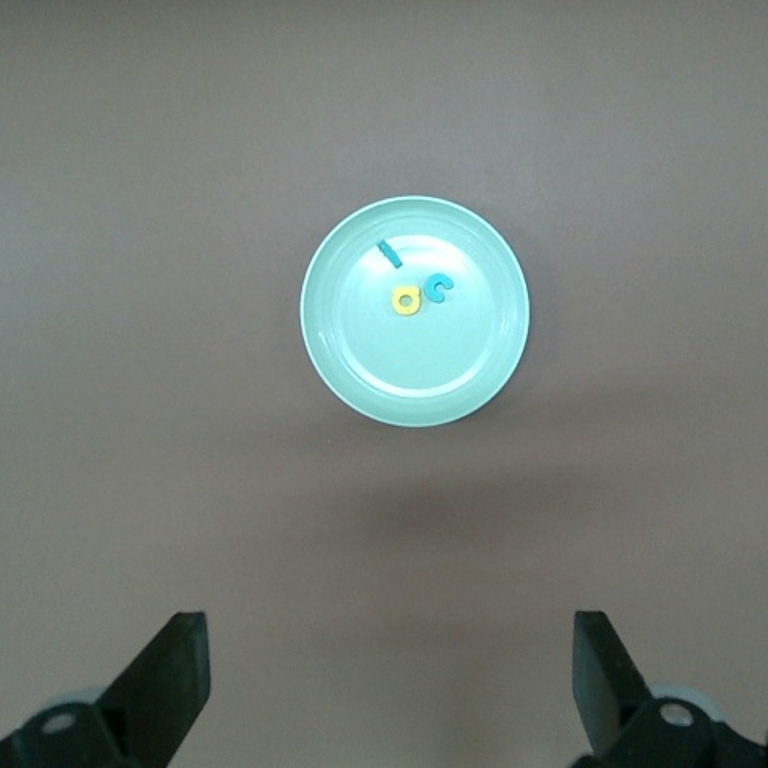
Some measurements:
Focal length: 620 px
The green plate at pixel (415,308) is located 15.9 in from the end effector's fingertips.
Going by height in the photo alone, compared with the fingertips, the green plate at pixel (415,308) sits higher.
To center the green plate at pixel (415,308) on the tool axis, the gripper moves 0.2 in to the left and 4.0 in up.
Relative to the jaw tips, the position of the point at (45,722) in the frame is lower.
